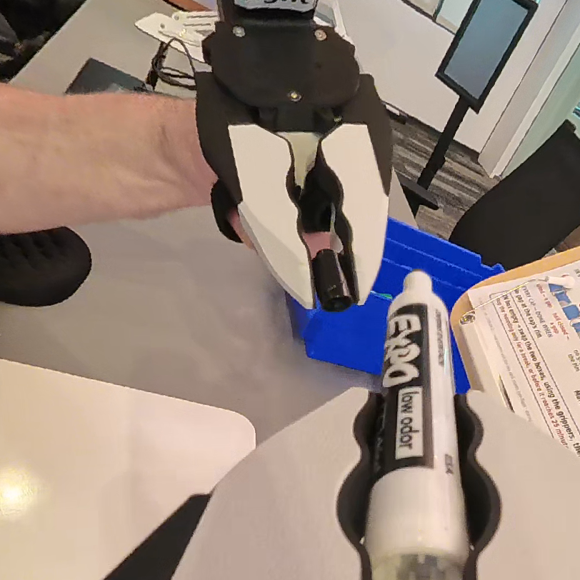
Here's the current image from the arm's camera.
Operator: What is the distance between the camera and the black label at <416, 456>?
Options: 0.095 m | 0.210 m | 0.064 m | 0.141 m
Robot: 0.095 m
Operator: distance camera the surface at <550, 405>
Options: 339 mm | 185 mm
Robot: 339 mm
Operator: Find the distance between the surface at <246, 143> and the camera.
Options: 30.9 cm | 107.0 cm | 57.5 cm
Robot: 30.9 cm
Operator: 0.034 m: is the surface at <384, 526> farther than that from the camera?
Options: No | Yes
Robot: Yes
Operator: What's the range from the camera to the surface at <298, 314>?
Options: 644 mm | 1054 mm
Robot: 644 mm
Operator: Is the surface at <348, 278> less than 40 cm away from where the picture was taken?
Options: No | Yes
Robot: Yes
